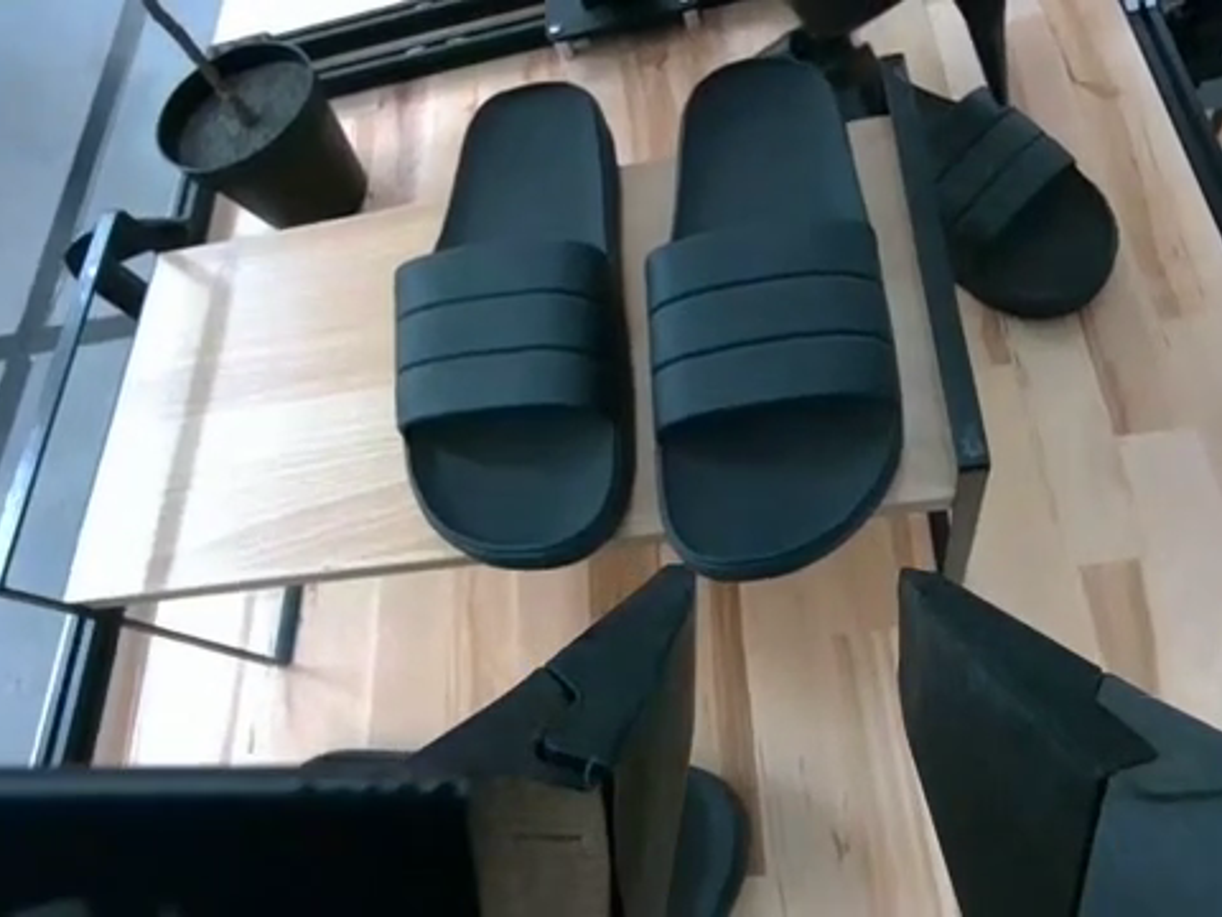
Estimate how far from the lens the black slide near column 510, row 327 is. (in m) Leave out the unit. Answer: 0.312
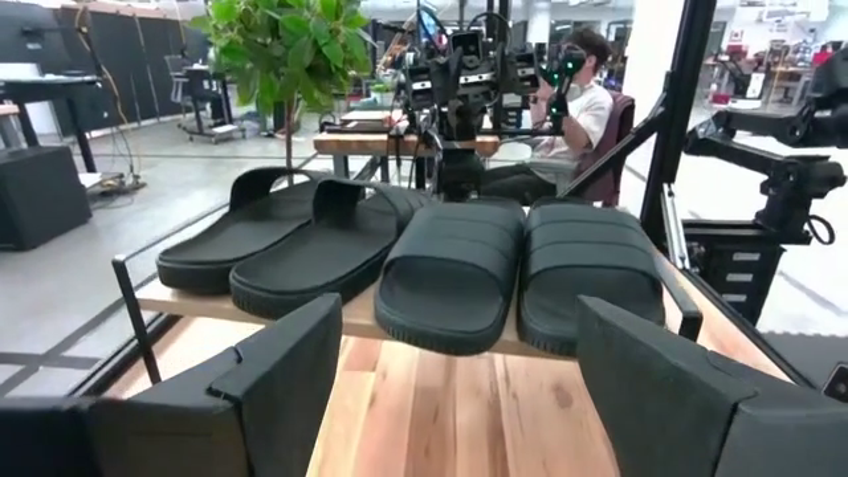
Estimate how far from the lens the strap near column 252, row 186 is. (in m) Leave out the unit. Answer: 0.457
